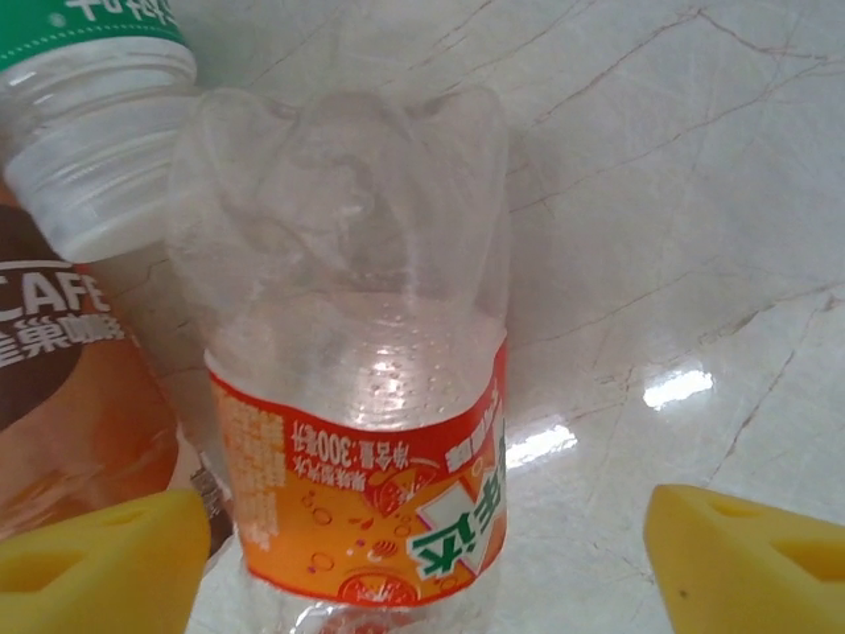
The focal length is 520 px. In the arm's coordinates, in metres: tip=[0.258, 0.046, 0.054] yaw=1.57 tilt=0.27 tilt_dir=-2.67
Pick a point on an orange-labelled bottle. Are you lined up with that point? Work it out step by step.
Orange-labelled bottle: at (363, 449)
Where the gripper would land: (424, 514)
Error right in the picture: about -0.007 m
Error up in the picture: about 0.018 m
Picture right, in the arm's axes = (cos(yaw), sin(yaw)) = (cos(1.57), sin(1.57)) = (0.001, 1.000)
Picture up, in the arm's axes = (-sin(yaw), cos(yaw)) = (-1.000, 0.001)
Move = error right * picture right + error up * picture up = -0.007 * (0.001, 1.000) + 0.018 * (-1.000, 0.001) = (-0.018, -0.007) m
Goal = tip + move = (0.258, 0.046) + (-0.018, -0.007) = (0.240, 0.039) m
Length of the move = sqrt((-0.018)^2 + (-0.007)^2) = 0.019 m
Lined up (within 0.02 m)? 0.019 < 0.02, so yes
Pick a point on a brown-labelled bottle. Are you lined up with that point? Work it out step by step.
Brown-labelled bottle: at (65, 383)
Where the gripper would land: (424, 514)
Error right in the picture: about -0.070 m
Error up in the picture: about 0.021 m
Picture right, in the arm's axes = (cos(yaw), sin(yaw)) = (cos(1.57), sin(1.57)) = (0.001, 1.000)
Picture up, in the arm's axes = (-sin(yaw), cos(yaw)) = (-1.000, 0.001)
Move = error right * picture right + error up * picture up = -0.070 * (0.001, 1.000) + 0.021 * (-1.000, 0.001) = (-0.021, -0.070) m
Goal = tip + move = (0.258, 0.046) + (-0.021, -0.070) = (0.237, -0.024) m
Length of the move = sqrt((-0.021)^2 + (-0.070)^2) = 0.073 m
Lined up (within 0.02 m)? 0.073 >= 0.02, so no
